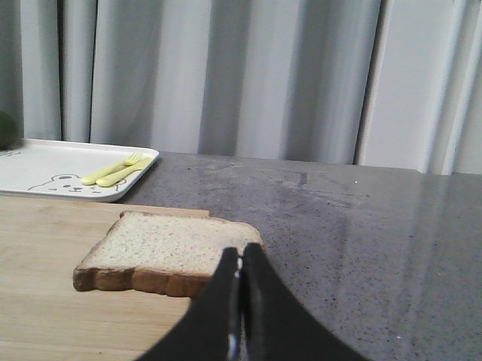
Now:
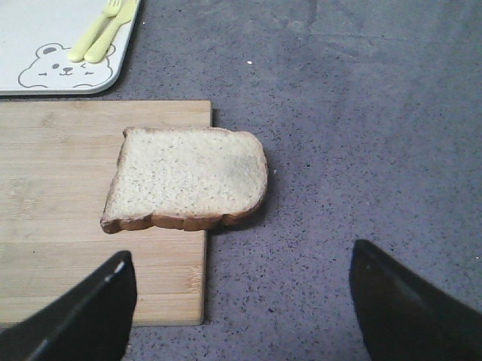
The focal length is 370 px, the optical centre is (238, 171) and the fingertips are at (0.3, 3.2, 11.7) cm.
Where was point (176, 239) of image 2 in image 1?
[155, 302]
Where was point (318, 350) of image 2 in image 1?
out of view
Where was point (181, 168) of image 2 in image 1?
[174, 240]
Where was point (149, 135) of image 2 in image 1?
[146, 217]
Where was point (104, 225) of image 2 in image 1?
[77, 273]
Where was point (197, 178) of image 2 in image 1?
[190, 248]
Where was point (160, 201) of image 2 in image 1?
[145, 260]
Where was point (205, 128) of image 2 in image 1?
[203, 217]
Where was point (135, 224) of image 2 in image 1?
[113, 279]
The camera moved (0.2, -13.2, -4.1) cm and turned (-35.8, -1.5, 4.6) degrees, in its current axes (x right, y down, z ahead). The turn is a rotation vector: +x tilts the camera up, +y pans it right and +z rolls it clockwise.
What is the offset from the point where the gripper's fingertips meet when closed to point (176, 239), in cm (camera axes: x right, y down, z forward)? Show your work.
Same point in image 1: (155, 302)
Lens distortion: small
Without the rotation = (155, 302) rotated by (35.8, 1.5, -4.6) degrees = (168, 69)
Parallax in y = 69 − 239 = -170 px
Pixels from centre = 69 − 171 = -102 px
Depth = (focal length × move down − pixels from centre × move ahead) ÷ parallax = (370 × (-13.2) − (-102) × (-4.1)) ÷ (-170) = (-4884 − 418.2) ÷ (-170) = -5302.2 ÷ (-170) = 31.2 cm
Right of the camera = (x − centre x) × depth ÷ focal length = (176 − 238) × 31.2 ÷ 370 = -5.2 cm
Down from the camera = (y − centre y) × depth ÷ focal length = (239 − 171) × 31.2 ÷ 370 = 5.7 cm
From the fingertips = (right, down, depth) − fingertips = (-5.2, 5.7, 31.2) − (0.3, 3.2, 11.7) = (-5.5, 2.5, 19.5) cm
Between the fingers? no
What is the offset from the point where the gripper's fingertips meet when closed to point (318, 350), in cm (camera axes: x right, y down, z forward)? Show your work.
Same point in image 1: out of view, so can't triangulate
Estimated depth ≈ 27.3 cm
Right of the camera ≈ 5.8 cm
Down from the camera ≈ 13.0 cm
From the fingertips = (right, down, depth) − fingertips = (5.8, 13.0, 27.3) − (0.3, 3.2, 11.7) = (5.5, 9.8, 15.6) cm
Between the fingers? no
